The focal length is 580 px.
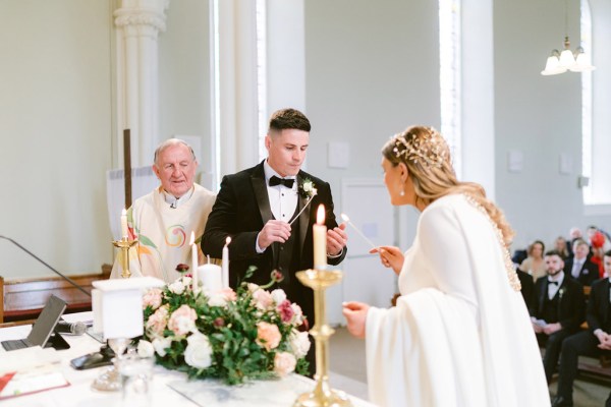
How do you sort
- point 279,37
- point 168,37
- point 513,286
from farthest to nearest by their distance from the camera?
1. point 168,37
2. point 279,37
3. point 513,286

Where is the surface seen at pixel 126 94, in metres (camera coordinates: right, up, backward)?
(-1.91, 1.17, -6.20)

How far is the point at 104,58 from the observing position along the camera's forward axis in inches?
249

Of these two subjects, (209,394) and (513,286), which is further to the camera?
(513,286)

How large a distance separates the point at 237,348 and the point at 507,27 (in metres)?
9.83

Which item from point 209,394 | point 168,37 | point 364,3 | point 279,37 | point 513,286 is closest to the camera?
point 209,394

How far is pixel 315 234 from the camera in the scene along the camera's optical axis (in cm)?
144

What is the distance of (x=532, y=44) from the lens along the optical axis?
10.4m

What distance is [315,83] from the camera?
24.8ft

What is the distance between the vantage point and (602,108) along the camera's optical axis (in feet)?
39.8

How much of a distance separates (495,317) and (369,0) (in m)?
6.94

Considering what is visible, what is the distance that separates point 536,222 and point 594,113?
3.23 metres

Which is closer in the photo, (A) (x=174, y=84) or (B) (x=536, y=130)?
(A) (x=174, y=84)

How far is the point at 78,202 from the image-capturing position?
6250 millimetres

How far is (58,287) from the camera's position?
17.0ft

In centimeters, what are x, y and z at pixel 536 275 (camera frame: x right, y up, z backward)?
(289, -90, -727)

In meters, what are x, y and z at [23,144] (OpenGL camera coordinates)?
(-2.89, 0.60, -5.95)

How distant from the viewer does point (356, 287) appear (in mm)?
7887

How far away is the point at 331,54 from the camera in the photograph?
303 inches

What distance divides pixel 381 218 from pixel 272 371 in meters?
6.53

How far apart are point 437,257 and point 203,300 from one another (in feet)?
2.48

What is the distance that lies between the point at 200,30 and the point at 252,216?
4416 mm

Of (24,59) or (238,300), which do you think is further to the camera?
(24,59)
